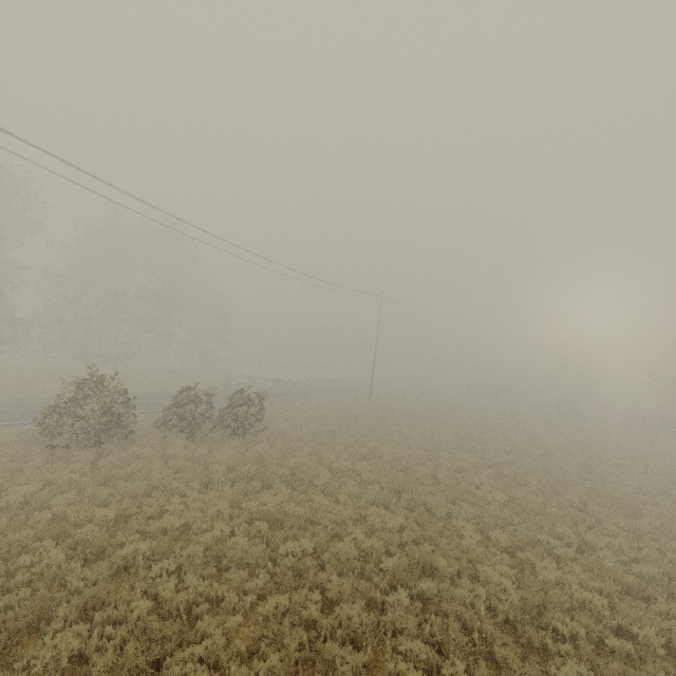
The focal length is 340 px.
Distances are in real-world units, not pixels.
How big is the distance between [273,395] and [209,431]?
628 inches

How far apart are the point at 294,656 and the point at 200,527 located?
486 cm

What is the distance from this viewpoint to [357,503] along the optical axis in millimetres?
11953

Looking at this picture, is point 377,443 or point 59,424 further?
point 377,443

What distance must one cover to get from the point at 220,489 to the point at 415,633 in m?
8.07

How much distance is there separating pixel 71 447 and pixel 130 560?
28.5 ft

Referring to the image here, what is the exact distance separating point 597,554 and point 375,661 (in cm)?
838

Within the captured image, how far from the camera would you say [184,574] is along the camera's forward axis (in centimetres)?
775

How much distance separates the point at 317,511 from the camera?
34.6ft

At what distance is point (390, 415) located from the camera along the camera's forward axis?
2917cm

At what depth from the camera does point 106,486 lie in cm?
1130

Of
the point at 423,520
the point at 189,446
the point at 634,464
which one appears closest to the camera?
the point at 423,520

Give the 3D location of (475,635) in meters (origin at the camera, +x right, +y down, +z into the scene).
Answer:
(2.67, 5.77, 6.56)

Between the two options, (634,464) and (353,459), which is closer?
(353,459)

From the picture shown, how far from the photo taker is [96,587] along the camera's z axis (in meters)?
6.33

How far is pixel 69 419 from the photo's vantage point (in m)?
14.0

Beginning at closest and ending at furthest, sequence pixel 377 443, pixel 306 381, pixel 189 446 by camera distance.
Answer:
pixel 189 446 < pixel 377 443 < pixel 306 381

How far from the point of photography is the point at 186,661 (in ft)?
18.0

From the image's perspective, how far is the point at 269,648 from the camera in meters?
6.25

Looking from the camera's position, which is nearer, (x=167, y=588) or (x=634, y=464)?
(x=167, y=588)

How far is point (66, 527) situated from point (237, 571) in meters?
4.77

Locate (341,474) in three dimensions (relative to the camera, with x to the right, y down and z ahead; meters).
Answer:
(0.16, 5.74, 14.18)
